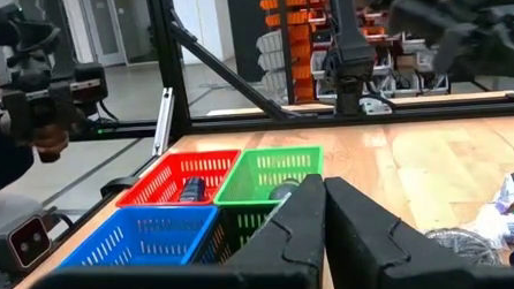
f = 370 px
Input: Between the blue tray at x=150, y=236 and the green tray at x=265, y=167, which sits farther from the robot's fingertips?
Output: the green tray
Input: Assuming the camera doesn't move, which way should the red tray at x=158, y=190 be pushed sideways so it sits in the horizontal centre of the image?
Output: right
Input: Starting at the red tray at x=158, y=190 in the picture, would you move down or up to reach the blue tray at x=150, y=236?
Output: down
